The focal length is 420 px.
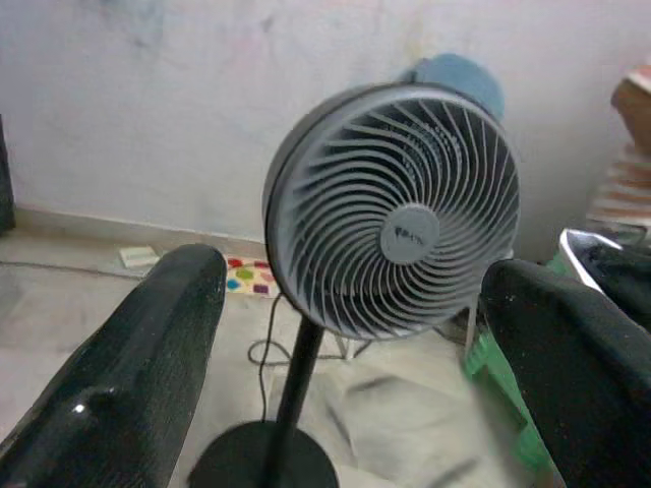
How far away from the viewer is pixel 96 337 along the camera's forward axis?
6.2cm

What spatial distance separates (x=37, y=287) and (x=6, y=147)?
37.4 cm

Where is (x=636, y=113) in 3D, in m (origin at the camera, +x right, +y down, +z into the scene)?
(0.593, -0.251, 0.799)

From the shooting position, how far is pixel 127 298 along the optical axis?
2.81 inches

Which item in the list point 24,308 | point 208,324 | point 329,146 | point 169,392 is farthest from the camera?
point 24,308

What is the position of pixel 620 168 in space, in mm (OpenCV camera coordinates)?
(629, -161, 890)

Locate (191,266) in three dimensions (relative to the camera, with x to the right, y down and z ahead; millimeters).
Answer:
(-28, 5, 85)

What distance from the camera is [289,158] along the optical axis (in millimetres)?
351

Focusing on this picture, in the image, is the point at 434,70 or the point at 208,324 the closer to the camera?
the point at 208,324

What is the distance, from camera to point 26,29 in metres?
0.951

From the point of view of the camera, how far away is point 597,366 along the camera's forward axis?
2.52 inches

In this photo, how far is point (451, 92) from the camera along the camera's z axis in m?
0.372

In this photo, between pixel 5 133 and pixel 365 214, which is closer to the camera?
pixel 365 214

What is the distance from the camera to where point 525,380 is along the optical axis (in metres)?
0.085

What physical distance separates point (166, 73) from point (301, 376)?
2.807ft

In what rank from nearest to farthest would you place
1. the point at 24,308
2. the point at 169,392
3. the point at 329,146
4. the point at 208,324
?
the point at 169,392
the point at 208,324
the point at 329,146
the point at 24,308

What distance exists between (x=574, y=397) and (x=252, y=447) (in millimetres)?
881

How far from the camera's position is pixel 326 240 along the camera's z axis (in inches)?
15.40

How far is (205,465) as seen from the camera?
791mm

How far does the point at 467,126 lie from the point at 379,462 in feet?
2.587

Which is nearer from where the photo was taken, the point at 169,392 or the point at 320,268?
the point at 169,392

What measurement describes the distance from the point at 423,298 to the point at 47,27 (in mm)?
1068

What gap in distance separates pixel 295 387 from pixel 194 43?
877 millimetres
